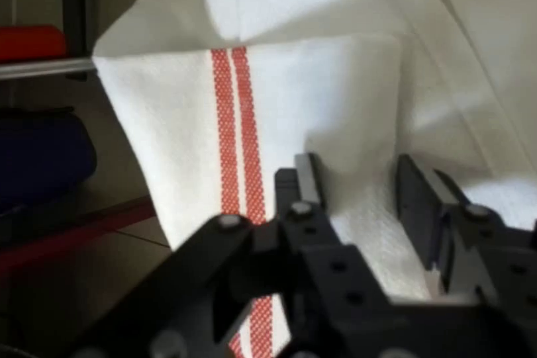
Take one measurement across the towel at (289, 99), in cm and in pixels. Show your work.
True size ≈ 13.0 cm
Edge pixels: (135, 151), (466, 40)
Size in the image = √((466 - 135)² + (151 - 40)²) = 349 px
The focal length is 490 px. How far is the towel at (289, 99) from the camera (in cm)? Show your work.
Depth = focal length × true size / size in the image = 490 × 13.0 / 349 = 18.3 cm
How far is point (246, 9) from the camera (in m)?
0.187
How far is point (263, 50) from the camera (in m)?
0.179
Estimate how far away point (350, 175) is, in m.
0.167
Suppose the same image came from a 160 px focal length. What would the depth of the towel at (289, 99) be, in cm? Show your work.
Depth = focal length × true size / size in the image = 160 × 13.0 / 349 = 6.0 cm
